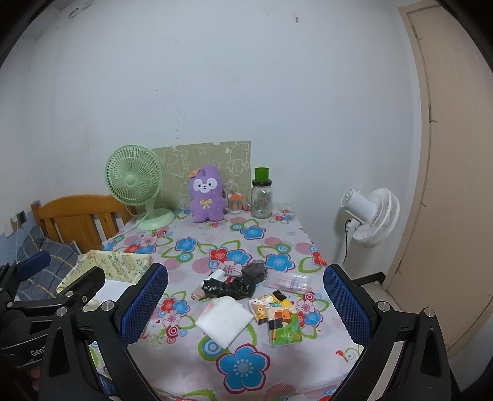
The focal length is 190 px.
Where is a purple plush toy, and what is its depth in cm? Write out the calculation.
Location: (208, 204)
Endpoints: (190, 195), (222, 192)
Apparent size = sqrt((222 - 190)^2 + (195 - 192)^2) = 32 px
Real size: about 12.6 cm
Depth = focal length * real size / apparent size = 190 * 12.6 / 32 = 74.8 cm
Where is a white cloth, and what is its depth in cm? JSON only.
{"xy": [225, 318], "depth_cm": 30.0}
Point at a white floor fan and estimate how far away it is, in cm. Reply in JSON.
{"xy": [375, 213], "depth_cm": 68.7}
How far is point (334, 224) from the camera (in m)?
0.938
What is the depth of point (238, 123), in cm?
71.7
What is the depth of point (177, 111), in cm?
67.1
